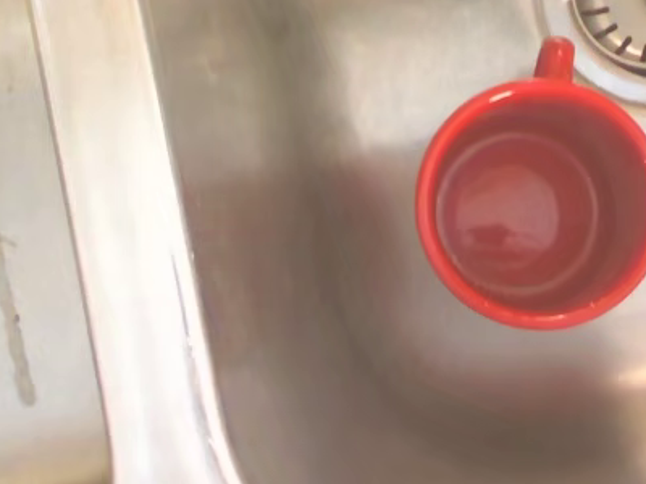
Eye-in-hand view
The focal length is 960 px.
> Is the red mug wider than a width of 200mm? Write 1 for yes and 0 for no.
0
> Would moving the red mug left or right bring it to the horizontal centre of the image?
left
